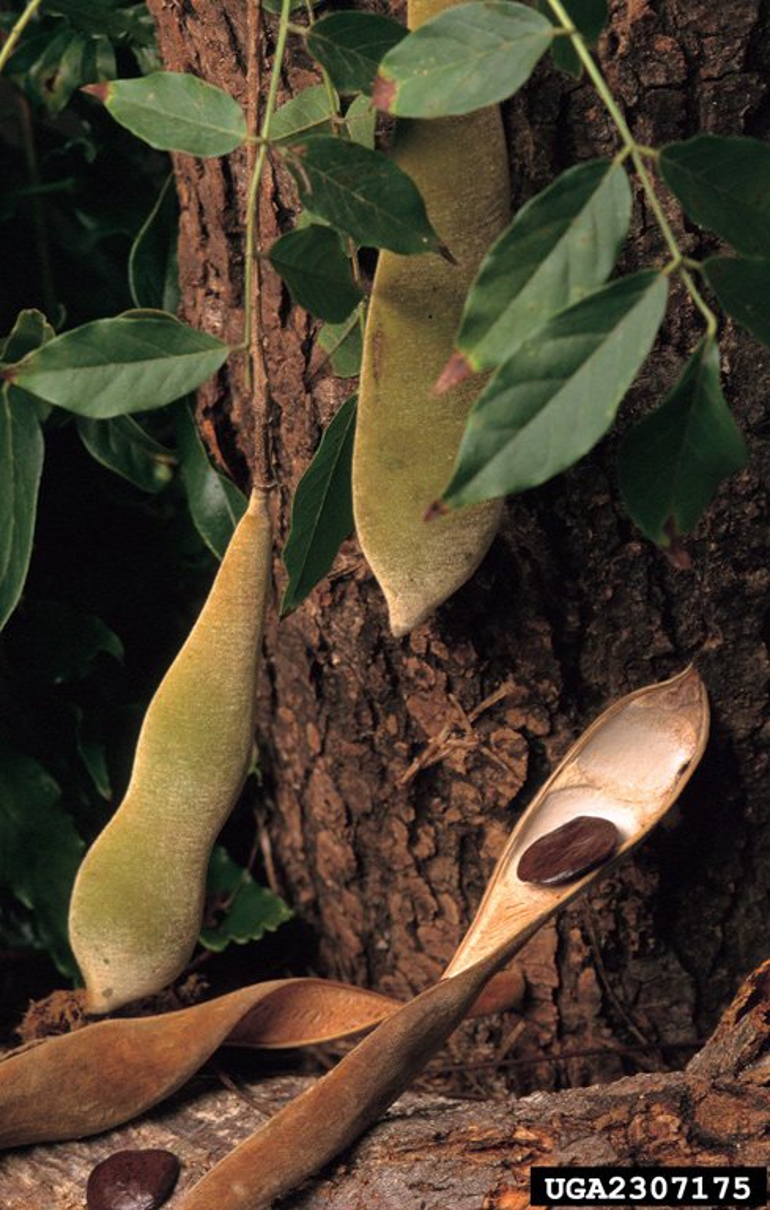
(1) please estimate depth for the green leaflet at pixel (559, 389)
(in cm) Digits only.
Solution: 33.6
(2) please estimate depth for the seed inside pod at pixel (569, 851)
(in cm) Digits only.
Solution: 43.3
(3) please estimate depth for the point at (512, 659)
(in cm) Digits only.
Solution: 45.8
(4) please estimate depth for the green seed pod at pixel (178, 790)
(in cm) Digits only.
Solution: 42.4
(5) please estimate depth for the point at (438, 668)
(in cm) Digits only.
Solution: 46.4
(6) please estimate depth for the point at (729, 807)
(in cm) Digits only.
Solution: 46.5
